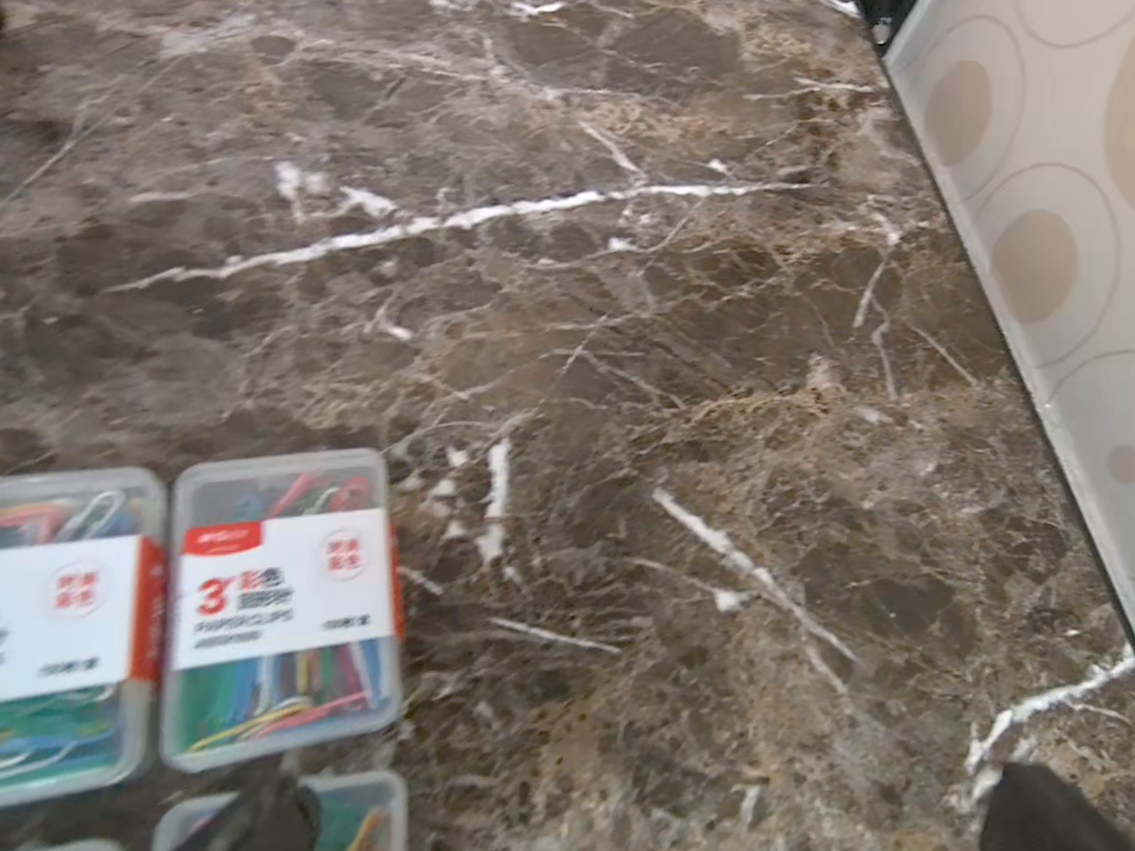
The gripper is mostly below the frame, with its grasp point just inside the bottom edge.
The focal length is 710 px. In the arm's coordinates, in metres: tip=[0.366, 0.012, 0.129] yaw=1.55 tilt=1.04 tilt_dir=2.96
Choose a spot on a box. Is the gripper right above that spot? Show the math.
Box: at (286, 588)
Going straight down, the gripper lands at: (539, 839)
Error right in the picture ≈ -0.071 m
Error up in the picture ≈ 0.050 m
Picture right, in the arm's axes = (cos(yaw), sin(yaw)) = (cos(1.55), sin(1.55)) = (0.021, 1.000)
Picture up, in the arm's axes = (-sin(yaw), cos(yaw)) = (-1.000, 0.021)
Move = error right * picture right + error up * picture up = -0.071 * (0.021, 1.000) + 0.050 * (-1.000, 0.021) = (-0.051, -0.070) m
New position = tip + move = (0.366, 0.012) + (-0.051, -0.070) = (0.315, -0.058) m
Distance to move = sqrt((-0.051)^2 + (-0.070)^2) = 0.087 m
Lined up (within 0.02 m)? 0.087 >= 0.02, so no
